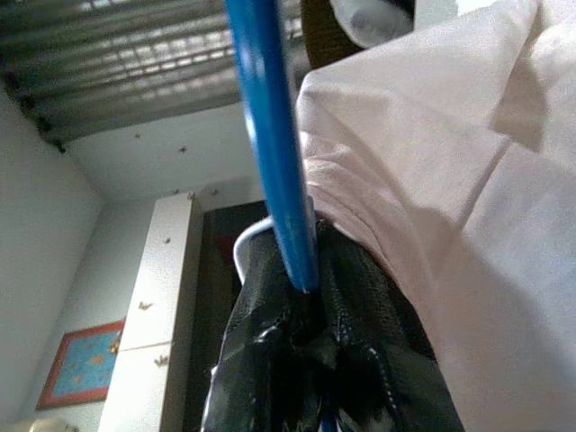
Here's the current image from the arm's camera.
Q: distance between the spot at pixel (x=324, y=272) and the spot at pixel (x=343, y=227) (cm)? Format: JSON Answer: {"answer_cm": 1.5}
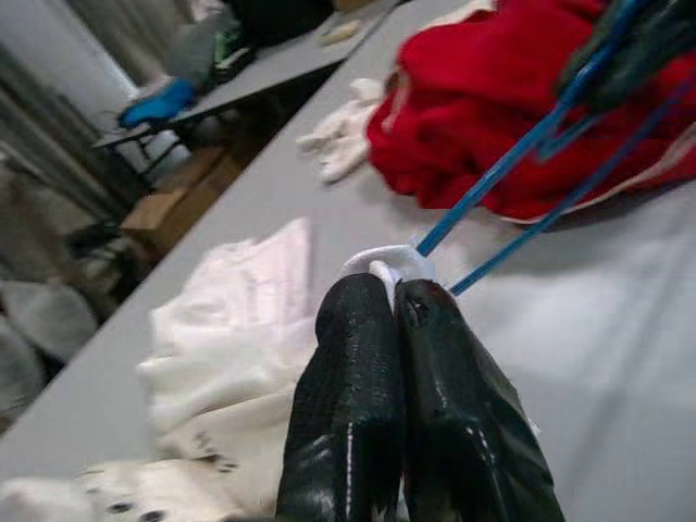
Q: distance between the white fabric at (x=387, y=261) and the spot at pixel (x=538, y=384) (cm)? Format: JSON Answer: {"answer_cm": 19.5}
